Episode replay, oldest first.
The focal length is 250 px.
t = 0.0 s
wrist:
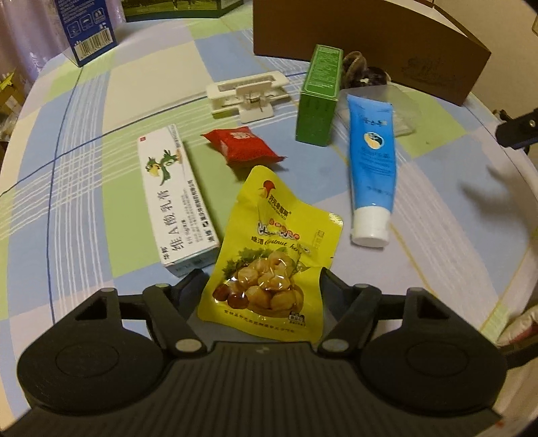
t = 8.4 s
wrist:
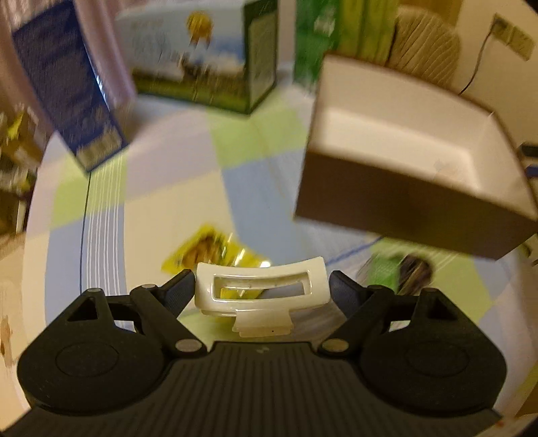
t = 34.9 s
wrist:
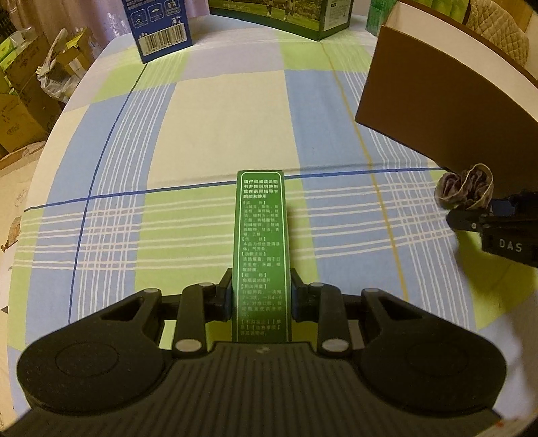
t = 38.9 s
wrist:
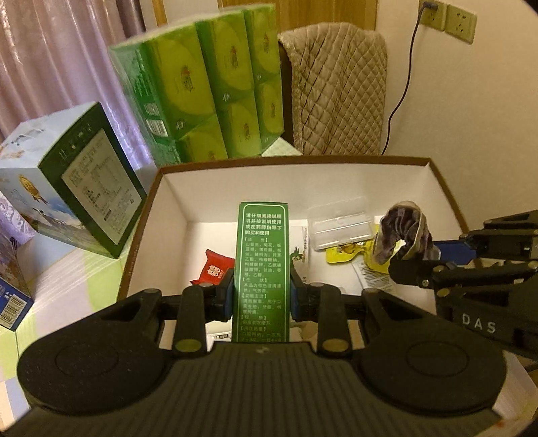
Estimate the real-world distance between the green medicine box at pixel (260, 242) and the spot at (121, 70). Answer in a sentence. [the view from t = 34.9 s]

The green medicine box at pixel (260, 242) and the spot at (121, 70) are 39.6 centimetres apart.

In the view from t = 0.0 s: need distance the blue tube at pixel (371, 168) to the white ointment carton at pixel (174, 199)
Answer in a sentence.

distance from the blue tube at pixel (371, 168) to the white ointment carton at pixel (174, 199) is roughly 14.5 centimetres

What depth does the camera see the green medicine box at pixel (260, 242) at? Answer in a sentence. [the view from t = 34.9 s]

The estimated depth of the green medicine box at pixel (260, 242) from the camera is 13.6 centimetres.

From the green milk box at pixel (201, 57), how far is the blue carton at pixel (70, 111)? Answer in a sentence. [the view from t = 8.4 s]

The vector from the green milk box at pixel (201, 57) to the blue carton at pixel (70, 111) has a length of 21.4 centimetres.

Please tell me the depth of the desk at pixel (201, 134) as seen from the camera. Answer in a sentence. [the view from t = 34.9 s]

The desk at pixel (201, 134) sits 24.8 centimetres from the camera.

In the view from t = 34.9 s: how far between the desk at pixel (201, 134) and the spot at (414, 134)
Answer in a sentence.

The distance separating the desk at pixel (201, 134) and the spot at (414, 134) is roughly 22.3 centimetres.

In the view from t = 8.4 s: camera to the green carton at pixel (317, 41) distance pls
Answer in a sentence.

The z-distance from the camera to the green carton at pixel (317, 41) is 34.8 centimetres.

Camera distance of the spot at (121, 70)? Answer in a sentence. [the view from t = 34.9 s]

The range from the camera to the spot at (121, 70) is 32.3 centimetres.

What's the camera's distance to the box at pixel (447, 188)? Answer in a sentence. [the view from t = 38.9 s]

Looking through the camera, the box at pixel (447, 188) is about 23.2 centimetres away.

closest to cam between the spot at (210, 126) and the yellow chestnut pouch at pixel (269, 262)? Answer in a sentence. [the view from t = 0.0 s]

Comparing the spot at (210, 126) with the yellow chestnut pouch at pixel (269, 262), the nearer to the camera is the yellow chestnut pouch at pixel (269, 262).

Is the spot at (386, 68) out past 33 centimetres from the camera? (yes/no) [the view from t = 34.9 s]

No

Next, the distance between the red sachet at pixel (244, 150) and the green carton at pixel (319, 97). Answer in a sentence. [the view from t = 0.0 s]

The segment joining the red sachet at pixel (244, 150) and the green carton at pixel (319, 97) has a length of 7.3 centimetres.

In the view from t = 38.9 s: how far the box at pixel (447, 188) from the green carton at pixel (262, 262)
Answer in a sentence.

A string stretched from the box at pixel (447, 188) to the green carton at pixel (262, 262) would measure 24.2 centimetres.

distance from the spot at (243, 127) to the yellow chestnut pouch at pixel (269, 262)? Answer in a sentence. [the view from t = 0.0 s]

The yellow chestnut pouch at pixel (269, 262) lies at a distance from the spot at (243, 127) of about 13.7 centimetres.

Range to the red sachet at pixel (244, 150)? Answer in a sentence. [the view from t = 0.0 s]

In camera coordinates, the red sachet at pixel (244, 150) has a depth of 18.7 centimetres.

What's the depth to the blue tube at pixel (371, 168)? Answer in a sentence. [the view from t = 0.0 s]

Measured from the camera, the blue tube at pixel (371, 168) is 17.6 centimetres away.

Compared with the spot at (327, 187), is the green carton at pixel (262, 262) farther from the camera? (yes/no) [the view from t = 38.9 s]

No

